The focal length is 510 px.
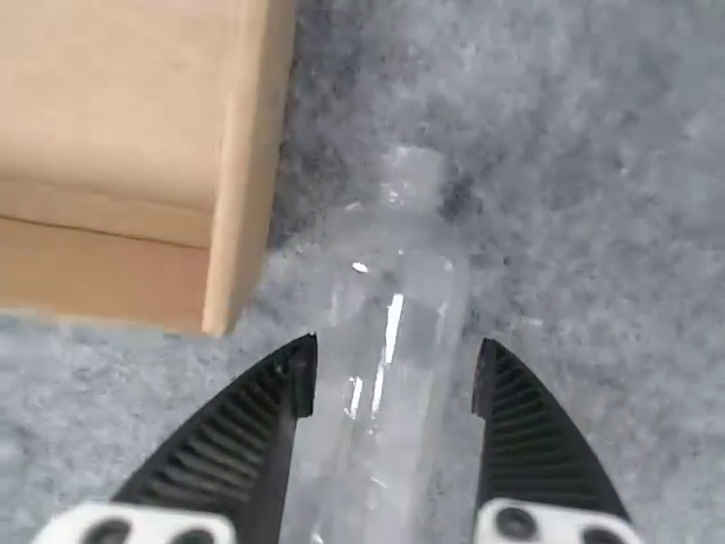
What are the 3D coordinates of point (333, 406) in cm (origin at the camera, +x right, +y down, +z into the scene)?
(-1.3, 4.4, 16.9)

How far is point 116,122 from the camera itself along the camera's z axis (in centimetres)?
13.9

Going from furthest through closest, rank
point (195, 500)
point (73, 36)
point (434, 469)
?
point (434, 469), point (73, 36), point (195, 500)

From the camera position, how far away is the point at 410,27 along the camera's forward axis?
13.4cm

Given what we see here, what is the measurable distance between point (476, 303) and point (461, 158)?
0.045m

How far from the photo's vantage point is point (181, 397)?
0.167 meters

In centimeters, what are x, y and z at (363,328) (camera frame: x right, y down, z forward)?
(-0.3, 1.7, 16.0)

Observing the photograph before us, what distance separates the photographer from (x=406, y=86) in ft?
0.453

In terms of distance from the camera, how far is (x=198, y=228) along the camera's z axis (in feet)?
0.482

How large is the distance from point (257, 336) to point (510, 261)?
0.081 meters

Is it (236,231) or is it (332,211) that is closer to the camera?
(236,231)

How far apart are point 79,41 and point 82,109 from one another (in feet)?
0.056

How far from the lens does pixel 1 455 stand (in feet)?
0.572

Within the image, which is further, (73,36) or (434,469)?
(434,469)

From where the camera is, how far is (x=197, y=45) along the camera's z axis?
133mm

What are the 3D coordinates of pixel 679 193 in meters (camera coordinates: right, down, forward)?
(0.089, -0.023, 0.148)

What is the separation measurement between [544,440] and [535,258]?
0.230 feet

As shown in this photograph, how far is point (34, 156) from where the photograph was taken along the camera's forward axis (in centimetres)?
14.2

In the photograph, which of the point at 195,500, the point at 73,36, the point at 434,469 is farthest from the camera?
the point at 434,469

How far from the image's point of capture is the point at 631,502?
0.604 ft

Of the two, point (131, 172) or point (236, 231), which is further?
point (131, 172)

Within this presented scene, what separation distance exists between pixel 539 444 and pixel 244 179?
0.073 m

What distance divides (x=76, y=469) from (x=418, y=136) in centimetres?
15.9
